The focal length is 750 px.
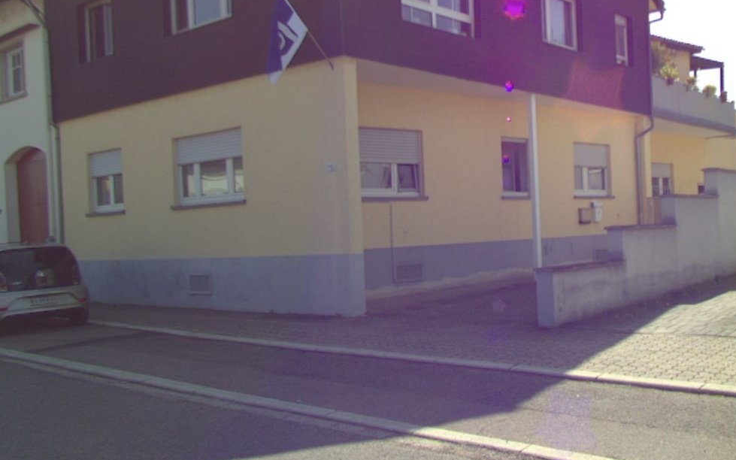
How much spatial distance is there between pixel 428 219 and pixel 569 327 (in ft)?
19.5

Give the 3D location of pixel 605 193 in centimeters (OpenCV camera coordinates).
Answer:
(619, -93, 1885)

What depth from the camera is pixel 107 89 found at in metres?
17.2

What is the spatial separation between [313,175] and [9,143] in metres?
11.7

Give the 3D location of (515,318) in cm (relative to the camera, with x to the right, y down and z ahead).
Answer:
(223, 130, 1111)

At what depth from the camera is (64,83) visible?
18.6m

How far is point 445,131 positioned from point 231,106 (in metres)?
4.28

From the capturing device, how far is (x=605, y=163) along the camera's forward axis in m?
18.8

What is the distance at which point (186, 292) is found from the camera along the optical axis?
50.5 feet

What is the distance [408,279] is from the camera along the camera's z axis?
15.0m

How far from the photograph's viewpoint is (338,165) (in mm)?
12377

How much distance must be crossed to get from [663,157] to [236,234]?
15.8 m

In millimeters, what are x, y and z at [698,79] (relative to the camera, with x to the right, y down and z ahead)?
(10347, -4626, 22215)

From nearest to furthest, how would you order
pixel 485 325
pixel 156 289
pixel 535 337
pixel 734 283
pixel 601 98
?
pixel 535 337 → pixel 485 325 → pixel 734 283 → pixel 156 289 → pixel 601 98

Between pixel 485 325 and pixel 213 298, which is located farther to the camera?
pixel 213 298

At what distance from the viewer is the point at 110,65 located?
17016 mm

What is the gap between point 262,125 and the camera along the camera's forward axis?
44.9 ft

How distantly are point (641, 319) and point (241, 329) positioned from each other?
610 centimetres

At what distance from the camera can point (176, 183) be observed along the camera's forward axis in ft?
51.7

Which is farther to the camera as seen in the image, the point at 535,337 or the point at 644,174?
the point at 644,174

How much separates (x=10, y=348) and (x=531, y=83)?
10.5m

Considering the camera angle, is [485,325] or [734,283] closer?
[485,325]

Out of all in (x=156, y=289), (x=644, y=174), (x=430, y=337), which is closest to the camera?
(x=430, y=337)
